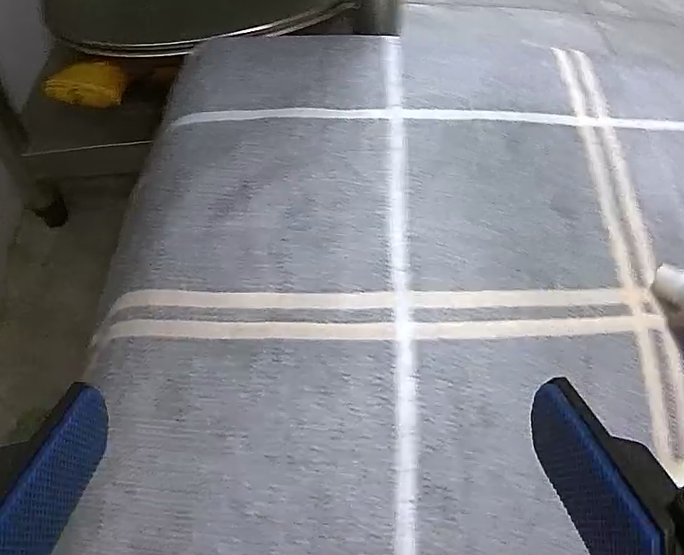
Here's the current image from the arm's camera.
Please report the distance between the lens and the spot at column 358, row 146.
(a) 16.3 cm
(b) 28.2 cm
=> b
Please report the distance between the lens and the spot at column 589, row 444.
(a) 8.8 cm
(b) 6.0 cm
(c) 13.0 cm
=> a
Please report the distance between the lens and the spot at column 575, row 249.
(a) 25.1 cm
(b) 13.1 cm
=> a
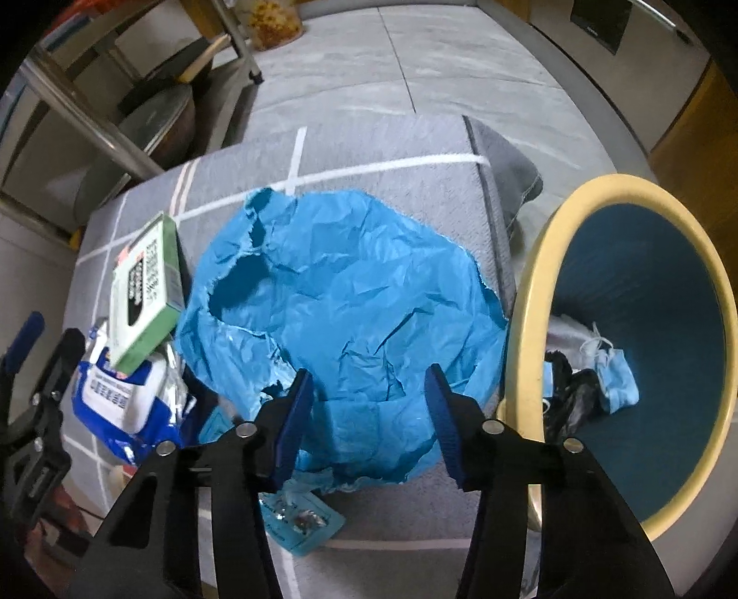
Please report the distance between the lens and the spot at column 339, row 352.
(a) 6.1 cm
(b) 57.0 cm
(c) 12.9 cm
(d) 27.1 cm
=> c
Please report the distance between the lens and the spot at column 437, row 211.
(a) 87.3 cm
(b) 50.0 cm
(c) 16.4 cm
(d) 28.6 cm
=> c
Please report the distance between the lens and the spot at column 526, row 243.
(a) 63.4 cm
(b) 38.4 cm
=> b
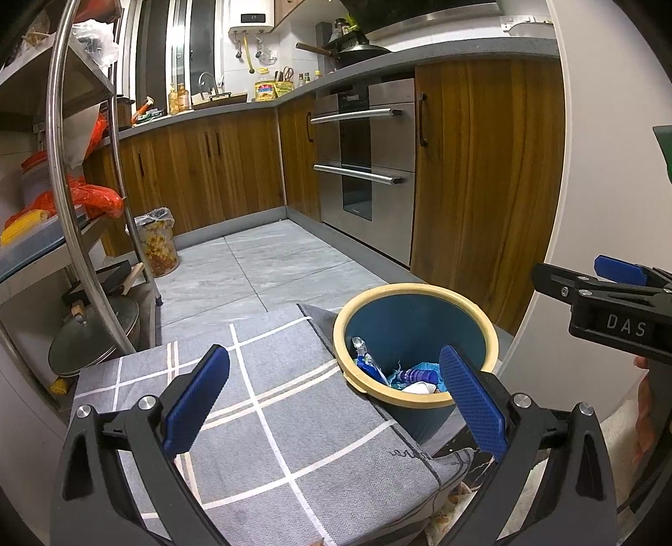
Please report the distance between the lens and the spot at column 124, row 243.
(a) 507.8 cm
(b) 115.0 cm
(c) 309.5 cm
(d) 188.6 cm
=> b
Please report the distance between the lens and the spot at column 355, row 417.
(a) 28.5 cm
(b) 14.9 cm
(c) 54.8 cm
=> a
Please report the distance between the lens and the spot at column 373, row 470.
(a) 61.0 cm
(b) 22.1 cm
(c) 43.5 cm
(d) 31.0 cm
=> b
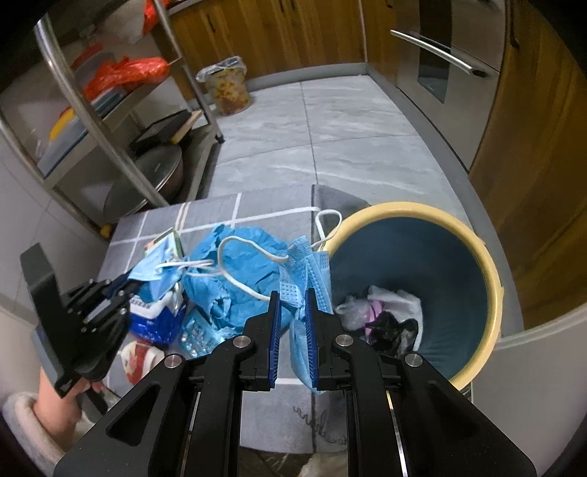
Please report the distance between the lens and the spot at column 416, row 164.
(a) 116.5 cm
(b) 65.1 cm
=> b
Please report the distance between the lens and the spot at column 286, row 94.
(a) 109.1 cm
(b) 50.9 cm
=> a
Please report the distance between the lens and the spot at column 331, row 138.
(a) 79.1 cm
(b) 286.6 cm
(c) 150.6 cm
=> a
